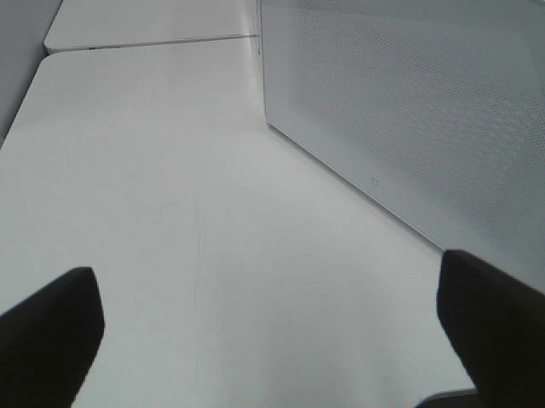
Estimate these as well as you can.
distance camera the surface at (101, 58)
Measure in inches.
25.9 inches.
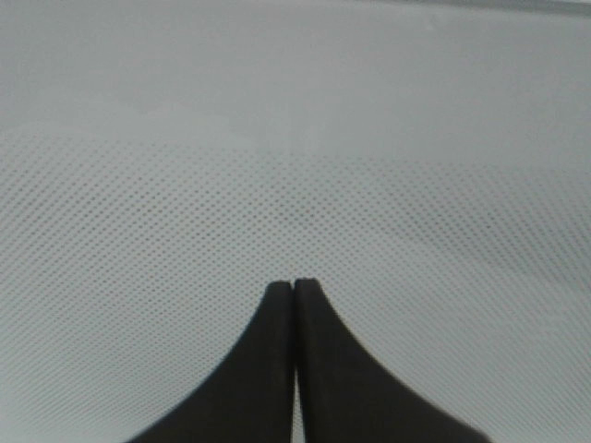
distance camera the surface at (303, 329)
Measure in inches.
3.6 inches.
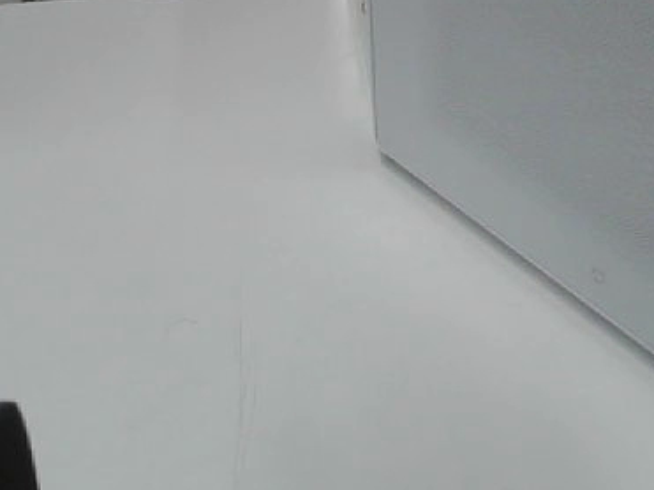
distance camera the surface at (374, 319)
Measure in inches.
18.4 inches.
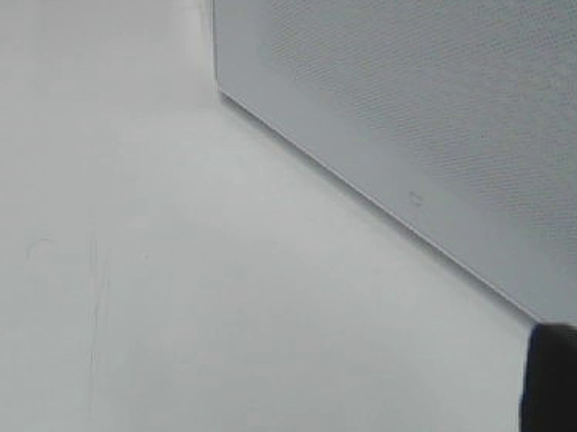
distance camera the surface at (566, 397)
Measure in inches.
4.4 inches.
